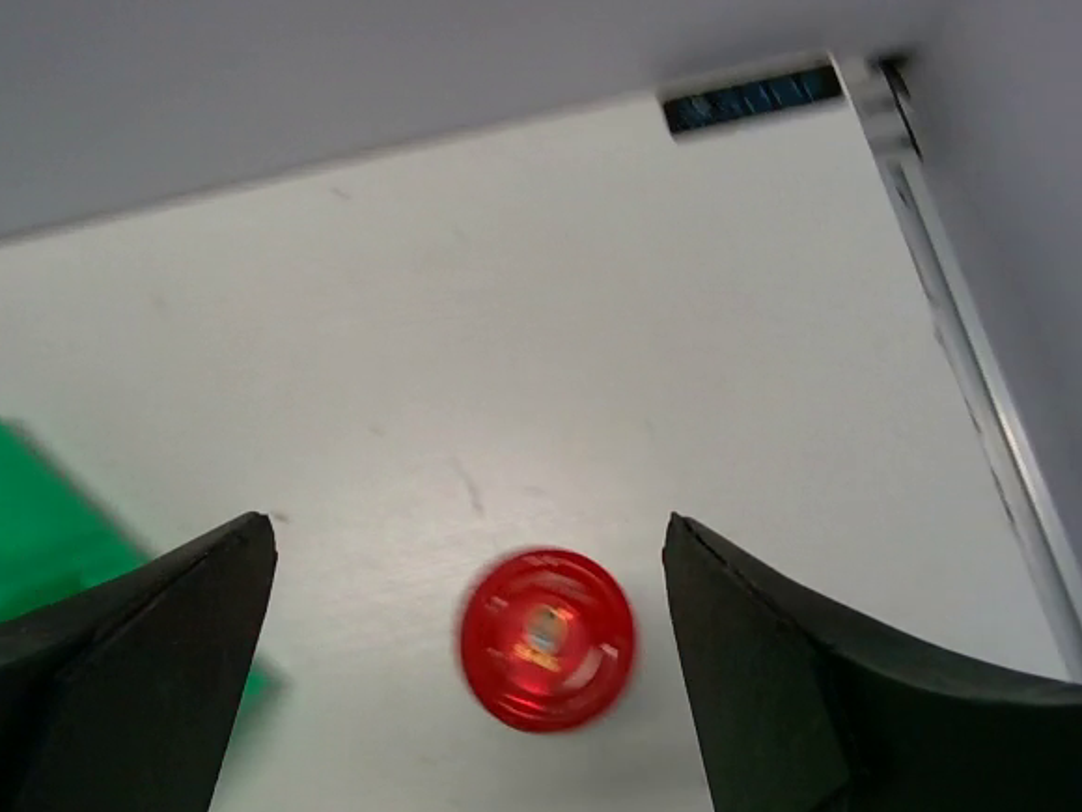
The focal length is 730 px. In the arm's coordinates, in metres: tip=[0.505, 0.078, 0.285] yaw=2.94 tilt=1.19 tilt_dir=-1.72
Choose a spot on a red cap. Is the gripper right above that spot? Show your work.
Red cap: pixel (545, 637)
Where the gripper would land: (521, 595)
Error right in the image: about 0.008 m
Error up in the image: about -0.015 m
Image right, in the arm's axes = (cos(yaw), sin(yaw)) = (cos(2.94), sin(2.94)) = (-0.980, 0.200)
Image up, in the arm's axes = (-sin(yaw), cos(yaw)) = (-0.200, -0.980)
Move = error right * image right + error up * image up = 0.008 * (-0.980, 0.200) + (-0.015) * (-0.200, -0.980) = (-0.005, 0.016) m
Target = tip + move = (0.505, 0.078) + (-0.005, 0.016) = (0.500, 0.094) m
Length of the move = sqrt((-0.005)^2 + 0.016^2) = 0.017 m
Lined up (within 0.02 m)? 0.017 < 0.02, so yes
